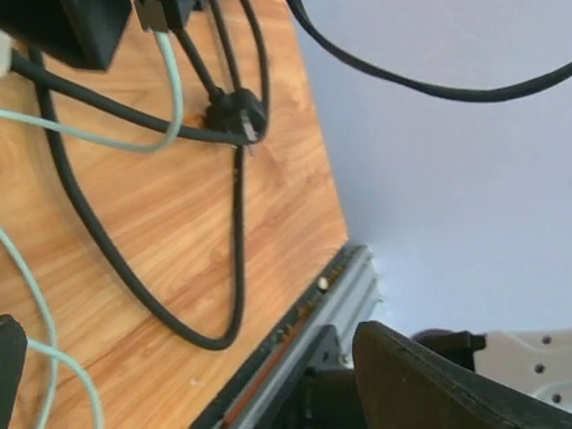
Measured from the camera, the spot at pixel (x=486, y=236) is 699 mm away.
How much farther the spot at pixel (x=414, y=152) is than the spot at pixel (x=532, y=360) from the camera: 342 mm.
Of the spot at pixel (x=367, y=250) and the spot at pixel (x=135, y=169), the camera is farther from the spot at pixel (x=367, y=250).
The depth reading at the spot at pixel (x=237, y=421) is 363 mm.
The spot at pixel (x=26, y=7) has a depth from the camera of 132 mm.
